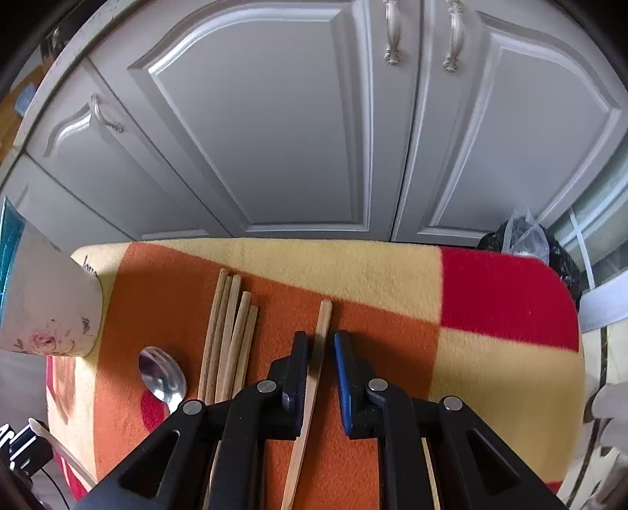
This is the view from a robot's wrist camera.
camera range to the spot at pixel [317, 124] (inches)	12
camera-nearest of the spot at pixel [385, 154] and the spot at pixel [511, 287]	spot at pixel [511, 287]
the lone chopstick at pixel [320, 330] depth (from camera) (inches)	5
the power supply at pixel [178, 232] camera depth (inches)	not in this picture
